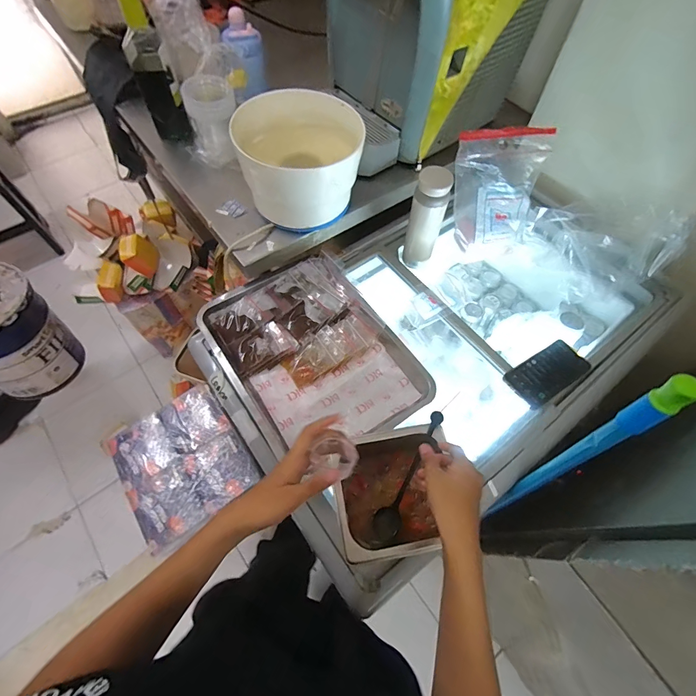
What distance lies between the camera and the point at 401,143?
76.4cm

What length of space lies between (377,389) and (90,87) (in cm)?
99.5

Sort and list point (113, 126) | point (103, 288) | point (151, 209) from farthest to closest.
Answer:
point (151, 209) > point (103, 288) > point (113, 126)

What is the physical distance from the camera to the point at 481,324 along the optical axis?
1.10 metres

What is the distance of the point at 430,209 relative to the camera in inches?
28.12

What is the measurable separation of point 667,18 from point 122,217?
1.52 meters

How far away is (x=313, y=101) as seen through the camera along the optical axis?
25.33 inches

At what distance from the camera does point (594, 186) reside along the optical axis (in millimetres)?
824

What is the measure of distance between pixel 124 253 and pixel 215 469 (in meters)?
0.74

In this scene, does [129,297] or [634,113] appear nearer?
[634,113]

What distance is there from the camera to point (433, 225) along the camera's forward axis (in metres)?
0.74

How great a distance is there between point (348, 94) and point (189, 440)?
980 millimetres

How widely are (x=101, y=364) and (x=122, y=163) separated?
959 millimetres

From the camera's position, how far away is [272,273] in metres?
0.75

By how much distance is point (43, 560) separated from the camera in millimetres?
1314

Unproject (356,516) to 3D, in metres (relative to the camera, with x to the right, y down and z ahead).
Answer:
(0.013, 0.248, 0.541)

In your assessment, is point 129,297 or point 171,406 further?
point 129,297

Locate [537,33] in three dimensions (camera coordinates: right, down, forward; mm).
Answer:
(406, -675, 785)

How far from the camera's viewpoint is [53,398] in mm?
1540

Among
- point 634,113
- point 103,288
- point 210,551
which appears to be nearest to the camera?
point 210,551

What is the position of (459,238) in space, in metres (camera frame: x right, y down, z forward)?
(0.253, -0.248, 0.829)

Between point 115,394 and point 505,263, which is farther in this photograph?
point 115,394

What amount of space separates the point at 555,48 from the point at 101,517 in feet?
6.57
